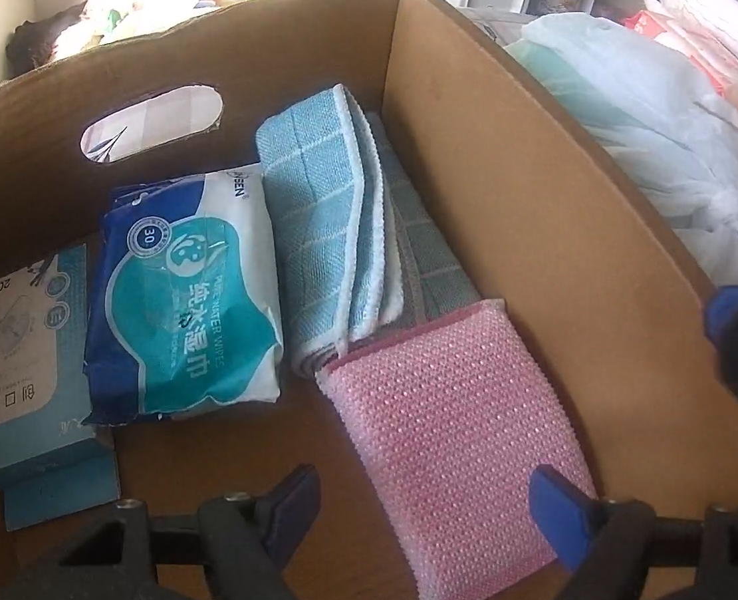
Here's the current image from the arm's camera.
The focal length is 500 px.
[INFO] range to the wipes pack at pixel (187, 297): 20 centimeters
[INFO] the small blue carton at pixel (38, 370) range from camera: 20 centimeters
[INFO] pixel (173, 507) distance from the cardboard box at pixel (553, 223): 20 centimeters
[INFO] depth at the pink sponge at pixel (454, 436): 18 centimeters
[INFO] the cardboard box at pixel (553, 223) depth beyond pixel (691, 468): 4 centimeters
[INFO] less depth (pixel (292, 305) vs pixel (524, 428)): pixel (524, 428)
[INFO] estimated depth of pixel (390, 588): 18 centimeters
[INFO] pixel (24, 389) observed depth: 19 centimeters
